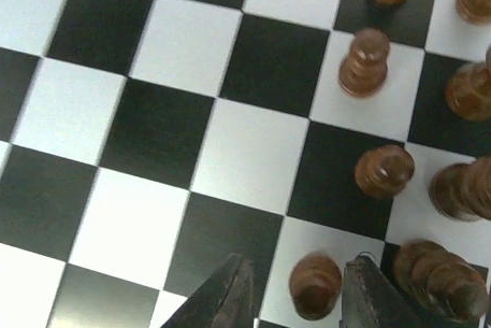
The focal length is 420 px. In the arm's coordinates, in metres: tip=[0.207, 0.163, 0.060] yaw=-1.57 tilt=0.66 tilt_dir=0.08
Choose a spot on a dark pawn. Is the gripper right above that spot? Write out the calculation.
Dark pawn: at (384, 171)
Going straight down, the gripper lands at: (304, 273)
Gap right in the picture ≈ 0.020 m
Gap up in the picture ≈ 0.026 m
Picture right, in the arm's axes = (cos(yaw), sin(yaw)) = (cos(-1.57), sin(-1.57)) = (0.001, -1.000)
Picture up, in the arm's axes = (-sin(yaw), cos(yaw)) = (1.000, 0.001)
Move = gap right * picture right + gap up * picture up = 0.020 * (0.001, -1.000) + 0.026 * (1.000, 0.001) = (0.026, -0.020) m
Goal = tip + move = (0.207, 0.163) + (0.026, -0.020) = (0.233, 0.143) m
Distance to move = sqrt(0.026^2 + (-0.020)^2) = 0.033 m
Lined up (within 0.02 m)? 0.033 >= 0.02, so no
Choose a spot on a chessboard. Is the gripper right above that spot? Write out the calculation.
Chessboard: at (157, 123)
Going straight down, the gripper lands at: (304, 273)
Gap right in the picture ≈ -0.051 m
Gap up in the picture ≈ 0.044 m
Picture right, in the arm's axes = (cos(yaw), sin(yaw)) = (cos(-1.57), sin(-1.57)) = (0.001, -1.000)
Picture up, in the arm's axes = (-sin(yaw), cos(yaw)) = (1.000, 0.001)
Move = gap right * picture right + gap up * picture up = -0.051 * (0.001, -1.000) + 0.044 * (1.000, 0.001) = (0.044, 0.051) m
Goal = tip + move = (0.207, 0.163) + (0.044, 0.051) = (0.251, 0.214) m
Distance to move = sqrt(0.044^2 + 0.051^2) = 0.067 m
Lined up (within 0.02 m)? 0.067 >= 0.02, so no
